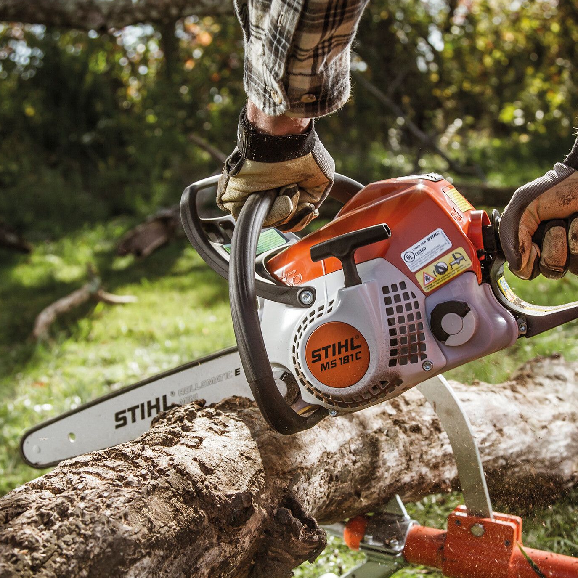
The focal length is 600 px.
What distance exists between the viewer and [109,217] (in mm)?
7391

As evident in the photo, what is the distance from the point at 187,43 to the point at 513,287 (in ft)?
20.4

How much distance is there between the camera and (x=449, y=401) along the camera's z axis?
1.65 metres

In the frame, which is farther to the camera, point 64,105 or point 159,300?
point 64,105

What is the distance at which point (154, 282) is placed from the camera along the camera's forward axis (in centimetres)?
512

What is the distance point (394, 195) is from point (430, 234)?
0.14 m

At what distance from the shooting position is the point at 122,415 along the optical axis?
6.35 feet

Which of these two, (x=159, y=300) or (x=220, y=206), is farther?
(x=159, y=300)

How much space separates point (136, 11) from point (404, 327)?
4.60m

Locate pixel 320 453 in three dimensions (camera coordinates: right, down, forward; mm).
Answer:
(84, 435, 1577)

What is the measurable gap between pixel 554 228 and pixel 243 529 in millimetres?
992

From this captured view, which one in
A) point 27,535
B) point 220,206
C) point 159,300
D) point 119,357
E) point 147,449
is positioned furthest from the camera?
point 159,300

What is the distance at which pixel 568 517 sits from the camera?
2.06 m

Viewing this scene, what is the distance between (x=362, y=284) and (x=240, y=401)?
0.52 m

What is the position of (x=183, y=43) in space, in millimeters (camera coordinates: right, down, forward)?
(-1446, -3346, 8239)

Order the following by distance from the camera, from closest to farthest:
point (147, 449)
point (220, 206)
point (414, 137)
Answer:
point (147, 449) < point (220, 206) < point (414, 137)

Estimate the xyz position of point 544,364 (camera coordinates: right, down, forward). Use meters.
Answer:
(1.07, 0.32, 2.51)

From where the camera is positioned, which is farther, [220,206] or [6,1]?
[6,1]

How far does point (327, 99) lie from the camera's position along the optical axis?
4.43 feet

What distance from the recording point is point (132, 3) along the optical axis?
5006mm

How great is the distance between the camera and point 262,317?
5.26 feet

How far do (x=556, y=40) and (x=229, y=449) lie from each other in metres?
7.77

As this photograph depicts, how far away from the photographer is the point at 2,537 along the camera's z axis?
1025mm
